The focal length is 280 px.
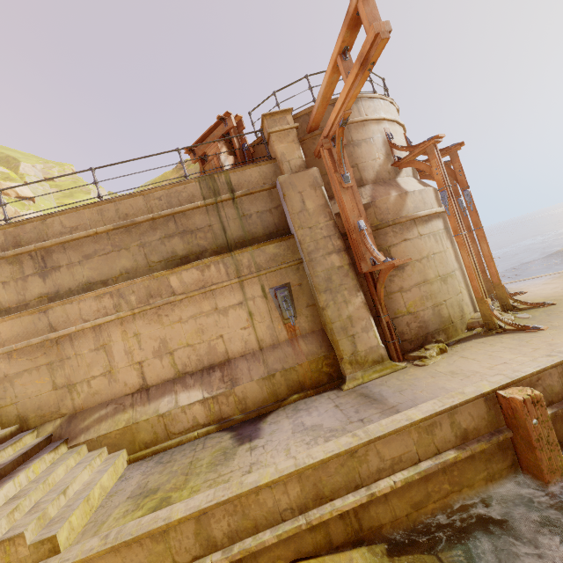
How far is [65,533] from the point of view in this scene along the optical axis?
13.0 ft

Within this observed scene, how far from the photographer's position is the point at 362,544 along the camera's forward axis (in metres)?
4.13

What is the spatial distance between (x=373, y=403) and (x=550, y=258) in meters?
28.6

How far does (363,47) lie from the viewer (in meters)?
4.46

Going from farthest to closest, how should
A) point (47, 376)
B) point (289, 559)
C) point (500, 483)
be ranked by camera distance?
point (47, 376)
point (500, 483)
point (289, 559)

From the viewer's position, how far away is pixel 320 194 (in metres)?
7.15

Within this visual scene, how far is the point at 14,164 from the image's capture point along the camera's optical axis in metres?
23.4

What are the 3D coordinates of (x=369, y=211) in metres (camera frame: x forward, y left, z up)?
(7.18, -2.23, 1.78)

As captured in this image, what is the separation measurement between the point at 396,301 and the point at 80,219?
801cm

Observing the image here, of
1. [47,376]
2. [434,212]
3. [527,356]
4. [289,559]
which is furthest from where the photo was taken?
[434,212]

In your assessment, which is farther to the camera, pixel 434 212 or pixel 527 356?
pixel 434 212

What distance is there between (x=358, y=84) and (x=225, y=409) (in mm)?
7026

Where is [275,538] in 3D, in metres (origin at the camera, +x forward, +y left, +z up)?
(3.87, 0.08, -3.53)

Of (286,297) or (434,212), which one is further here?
(434,212)

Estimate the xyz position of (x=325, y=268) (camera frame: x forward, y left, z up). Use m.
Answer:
(6.83, -1.08, 0.31)

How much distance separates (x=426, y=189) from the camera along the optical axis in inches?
305

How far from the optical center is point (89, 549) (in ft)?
12.2

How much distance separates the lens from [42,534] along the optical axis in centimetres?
389

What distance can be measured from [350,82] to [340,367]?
585cm

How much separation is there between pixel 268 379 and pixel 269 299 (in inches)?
74.4

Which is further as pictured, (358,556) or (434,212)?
(434,212)

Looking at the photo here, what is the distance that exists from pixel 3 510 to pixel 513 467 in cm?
779

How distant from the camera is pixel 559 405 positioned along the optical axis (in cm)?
460
